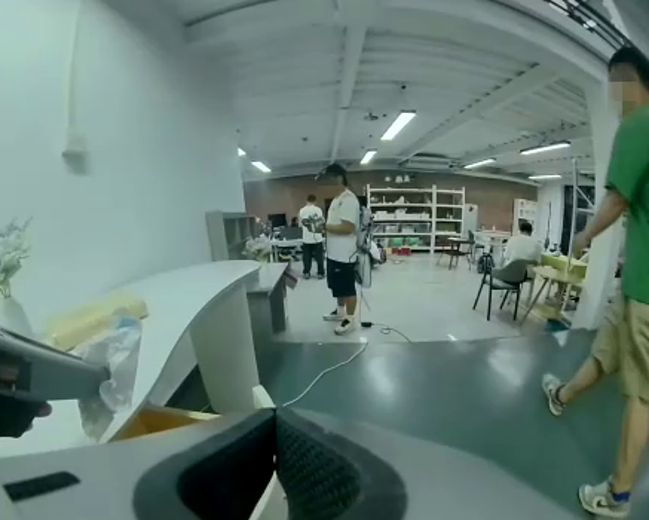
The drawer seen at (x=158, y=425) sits 292 mm from the camera.
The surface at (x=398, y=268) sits 4899 mm from the camera.
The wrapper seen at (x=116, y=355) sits 113 mm from the camera.
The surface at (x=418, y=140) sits 4812 mm from the camera.
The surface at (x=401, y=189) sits 5473 mm from the camera.
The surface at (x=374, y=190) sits 5475 mm from the camera.
